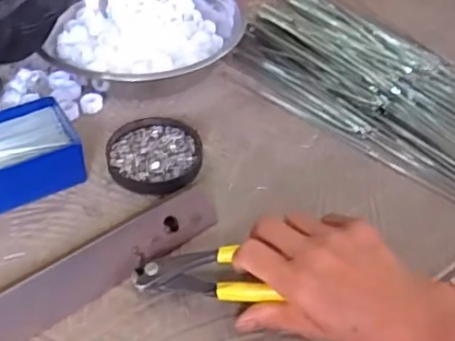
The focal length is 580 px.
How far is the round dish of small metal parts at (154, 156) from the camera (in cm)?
53.2
